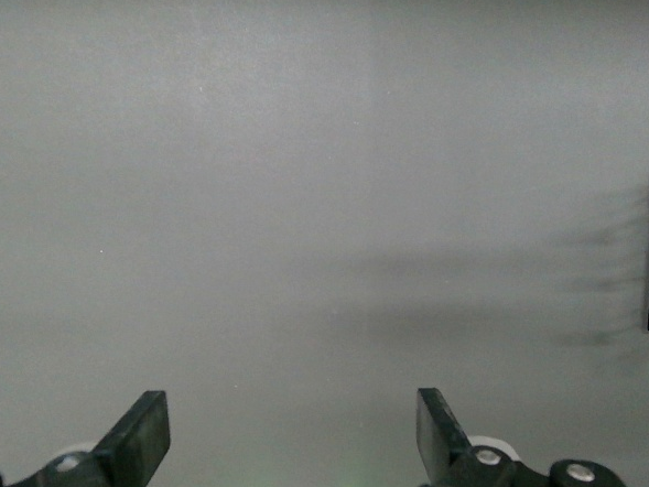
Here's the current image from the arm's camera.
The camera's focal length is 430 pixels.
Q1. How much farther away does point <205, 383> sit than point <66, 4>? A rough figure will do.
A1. 0.11m

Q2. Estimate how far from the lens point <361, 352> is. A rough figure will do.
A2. 0.60m

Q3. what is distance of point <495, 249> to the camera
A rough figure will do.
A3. 0.57m

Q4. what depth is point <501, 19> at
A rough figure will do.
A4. 0.51m

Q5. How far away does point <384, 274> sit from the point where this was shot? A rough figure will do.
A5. 0.58m

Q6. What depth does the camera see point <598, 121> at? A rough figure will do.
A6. 0.53m

